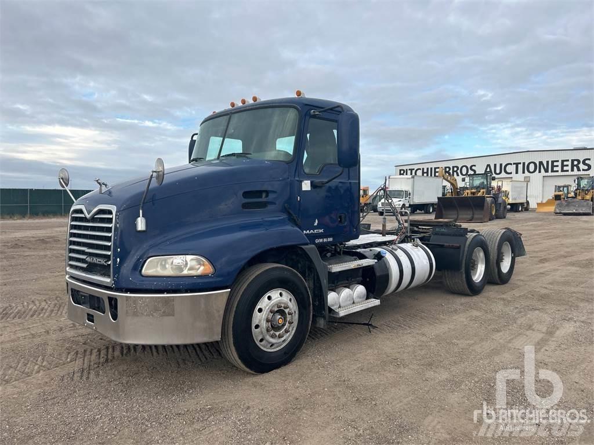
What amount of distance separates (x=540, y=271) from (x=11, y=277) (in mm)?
11587

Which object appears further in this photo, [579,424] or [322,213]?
[322,213]

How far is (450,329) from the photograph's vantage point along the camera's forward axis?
5.46 meters

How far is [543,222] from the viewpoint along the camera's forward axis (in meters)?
24.7

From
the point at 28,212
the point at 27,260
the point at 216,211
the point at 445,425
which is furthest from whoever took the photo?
the point at 28,212

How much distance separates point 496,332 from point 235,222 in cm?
367

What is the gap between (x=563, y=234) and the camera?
17641mm

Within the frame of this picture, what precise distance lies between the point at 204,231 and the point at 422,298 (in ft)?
15.2

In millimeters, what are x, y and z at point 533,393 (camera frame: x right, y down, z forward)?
(2106, 1518, 3711)

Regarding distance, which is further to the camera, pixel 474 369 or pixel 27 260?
pixel 27 260

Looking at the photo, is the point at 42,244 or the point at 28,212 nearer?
the point at 42,244

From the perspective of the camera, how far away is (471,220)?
24672 millimetres

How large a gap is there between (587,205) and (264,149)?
32802 millimetres

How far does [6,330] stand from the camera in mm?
5332

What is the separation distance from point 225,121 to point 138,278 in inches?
94.6

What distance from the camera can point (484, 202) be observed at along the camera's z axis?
24.2 meters

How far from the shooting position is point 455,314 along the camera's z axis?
6168mm

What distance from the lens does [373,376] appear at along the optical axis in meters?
4.02

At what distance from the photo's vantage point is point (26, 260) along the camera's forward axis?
36.6 feet

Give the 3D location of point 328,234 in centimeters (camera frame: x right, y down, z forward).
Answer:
(37, 15, 503)

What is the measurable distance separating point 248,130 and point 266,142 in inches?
12.2

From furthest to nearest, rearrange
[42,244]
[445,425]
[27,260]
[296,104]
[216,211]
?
[42,244], [27,260], [296,104], [216,211], [445,425]

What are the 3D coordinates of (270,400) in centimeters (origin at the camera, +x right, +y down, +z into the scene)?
(-23, 152, 357)
